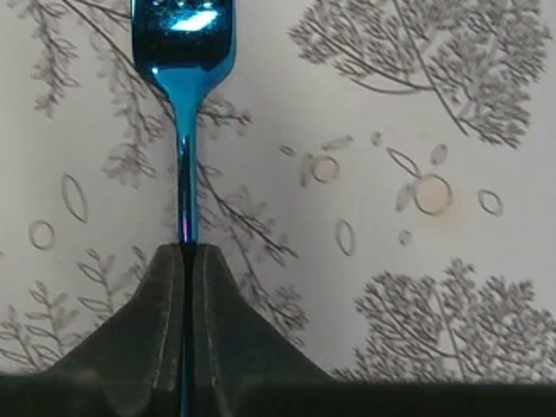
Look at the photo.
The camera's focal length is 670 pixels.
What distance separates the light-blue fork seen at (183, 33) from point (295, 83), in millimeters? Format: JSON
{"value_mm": 28}
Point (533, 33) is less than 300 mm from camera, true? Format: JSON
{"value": true}
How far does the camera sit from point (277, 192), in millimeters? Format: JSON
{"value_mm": 156}
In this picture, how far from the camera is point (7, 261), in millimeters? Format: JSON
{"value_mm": 148}
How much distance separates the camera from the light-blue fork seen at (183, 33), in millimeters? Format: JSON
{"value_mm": 147}
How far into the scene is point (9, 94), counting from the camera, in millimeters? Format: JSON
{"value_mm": 147}
